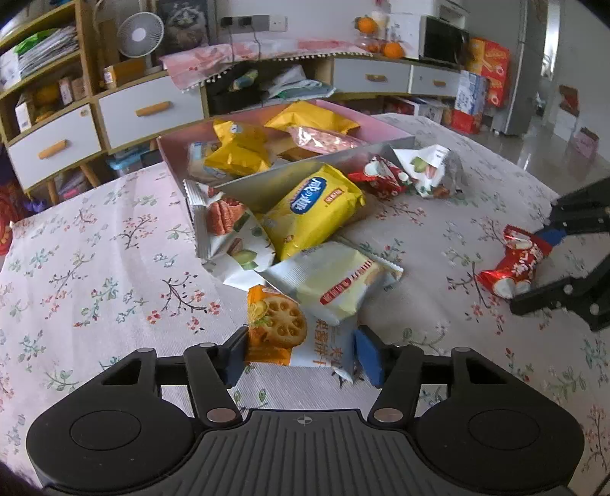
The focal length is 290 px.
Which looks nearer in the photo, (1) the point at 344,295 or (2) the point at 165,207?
(1) the point at 344,295

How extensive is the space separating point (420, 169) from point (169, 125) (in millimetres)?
918

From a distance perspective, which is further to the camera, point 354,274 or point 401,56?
point 401,56

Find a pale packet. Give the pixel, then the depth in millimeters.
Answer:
[339,282], 168 millimeters

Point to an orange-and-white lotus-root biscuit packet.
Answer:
[289,336]

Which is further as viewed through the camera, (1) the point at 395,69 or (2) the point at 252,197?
(1) the point at 395,69

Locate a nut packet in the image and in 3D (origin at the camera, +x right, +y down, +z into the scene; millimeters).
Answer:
[228, 237], at (-43, -15, 154)

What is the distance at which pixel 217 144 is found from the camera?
32.7cm

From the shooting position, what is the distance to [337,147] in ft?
0.940

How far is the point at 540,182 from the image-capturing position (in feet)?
1.090

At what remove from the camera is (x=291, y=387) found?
5.67 inches

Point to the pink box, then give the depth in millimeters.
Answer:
(392, 131), 304 millimeters

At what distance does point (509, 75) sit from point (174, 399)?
210.3 cm

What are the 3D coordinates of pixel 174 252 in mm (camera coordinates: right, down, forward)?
(-110, -9, 220)

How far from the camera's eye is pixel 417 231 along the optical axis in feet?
0.758

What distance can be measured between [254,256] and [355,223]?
9.5cm

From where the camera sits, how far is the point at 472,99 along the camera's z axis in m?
1.284

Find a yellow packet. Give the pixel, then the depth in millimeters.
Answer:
(313, 210), 197 millimeters

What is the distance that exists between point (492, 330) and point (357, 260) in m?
0.106

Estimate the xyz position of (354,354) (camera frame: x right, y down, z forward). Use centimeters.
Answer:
(2.6, 4.8, 14.5)

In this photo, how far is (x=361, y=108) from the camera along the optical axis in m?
1.349

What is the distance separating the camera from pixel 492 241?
0.224m
